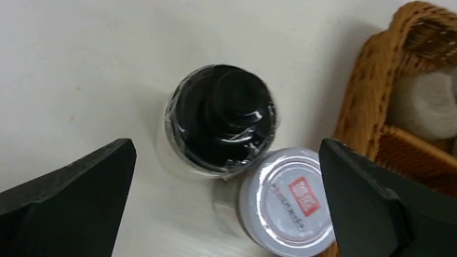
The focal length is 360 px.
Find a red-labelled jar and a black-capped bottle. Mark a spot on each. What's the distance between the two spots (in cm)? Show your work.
Red-labelled jar: pixel (286, 202), depth ~ 20.1 cm
Black-capped bottle: pixel (221, 119), depth ~ 16.1 cm
Offset across the image ~ 5.8 cm
Depth offset = 20.1 - 16.1 = 4.0 cm
Straight-line distance = sqrt(offset across the image**2 + depth offset**2) = sqrt(5.8**2 + 4.0**2) = 7.0 cm
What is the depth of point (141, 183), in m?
0.273
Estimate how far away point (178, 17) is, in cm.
30.7
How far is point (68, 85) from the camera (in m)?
0.273
